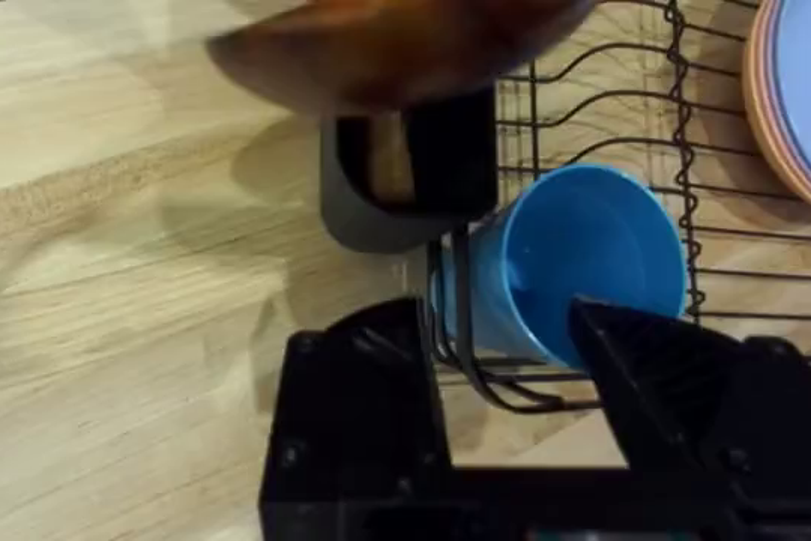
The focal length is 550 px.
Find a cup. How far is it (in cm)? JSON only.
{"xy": [583, 241], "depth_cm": 24.4}
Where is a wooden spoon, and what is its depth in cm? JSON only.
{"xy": [343, 54], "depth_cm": 6.2}
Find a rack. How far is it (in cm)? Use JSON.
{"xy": [514, 382], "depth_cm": 30.9}
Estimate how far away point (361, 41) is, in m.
0.060
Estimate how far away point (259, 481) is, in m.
0.269
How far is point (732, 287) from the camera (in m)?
0.372
